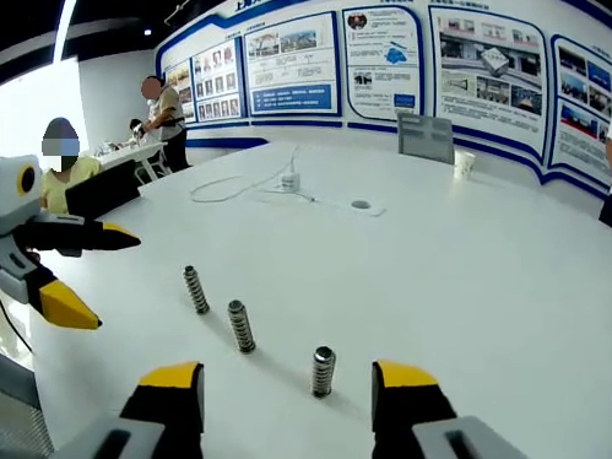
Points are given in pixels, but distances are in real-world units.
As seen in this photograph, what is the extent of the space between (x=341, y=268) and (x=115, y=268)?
35.4 centimetres

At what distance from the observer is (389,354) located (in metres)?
0.21

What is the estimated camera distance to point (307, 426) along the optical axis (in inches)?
5.95

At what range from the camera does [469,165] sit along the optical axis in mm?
666

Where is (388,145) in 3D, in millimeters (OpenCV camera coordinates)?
(725, -739, 2104)

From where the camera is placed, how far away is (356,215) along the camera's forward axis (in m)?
0.47

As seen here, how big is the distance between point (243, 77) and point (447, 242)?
3050mm

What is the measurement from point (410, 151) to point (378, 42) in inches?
40.10

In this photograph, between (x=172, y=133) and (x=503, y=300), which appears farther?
(x=172, y=133)

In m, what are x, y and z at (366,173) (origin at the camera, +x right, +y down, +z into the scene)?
(0.172, -0.159, 0.710)

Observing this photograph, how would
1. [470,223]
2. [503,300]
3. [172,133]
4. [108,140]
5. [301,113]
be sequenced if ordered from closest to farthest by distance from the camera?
1. [503,300]
2. [470,223]
3. [172,133]
4. [301,113]
5. [108,140]

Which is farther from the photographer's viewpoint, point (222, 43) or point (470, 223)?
point (222, 43)

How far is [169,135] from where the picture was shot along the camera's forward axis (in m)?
2.14

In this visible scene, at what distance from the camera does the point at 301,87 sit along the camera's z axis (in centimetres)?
230.7

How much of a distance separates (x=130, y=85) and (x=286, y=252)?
4991 mm

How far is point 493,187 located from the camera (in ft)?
2.17

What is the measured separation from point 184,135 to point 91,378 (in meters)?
2.60

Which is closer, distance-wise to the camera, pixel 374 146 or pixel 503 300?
pixel 503 300

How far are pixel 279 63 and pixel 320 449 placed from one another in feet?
9.44

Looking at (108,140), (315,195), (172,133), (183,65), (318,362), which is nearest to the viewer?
(318,362)

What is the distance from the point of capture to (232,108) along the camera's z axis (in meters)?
2.94

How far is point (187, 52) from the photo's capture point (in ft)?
9.53

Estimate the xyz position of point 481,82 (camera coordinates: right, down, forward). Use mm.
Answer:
(1327, -1109, 1363)
